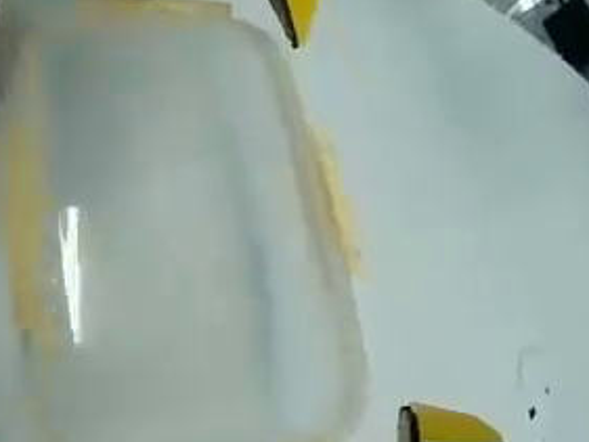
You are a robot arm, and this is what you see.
Say how far the surface at (510, 221) is from the surface at (116, 162).
A: 33.4 cm
B: 19.4 cm
C: 11.3 cm
Answer: A
Which is the closer of the two, the surface at (378, 409) or the surface at (116, 162)?
A: the surface at (378, 409)
B: the surface at (116, 162)
Answer: B
Find the distance between the surface at (304, 158) and the camera.
A: 26.3 cm
B: 54.5 cm
Answer: A
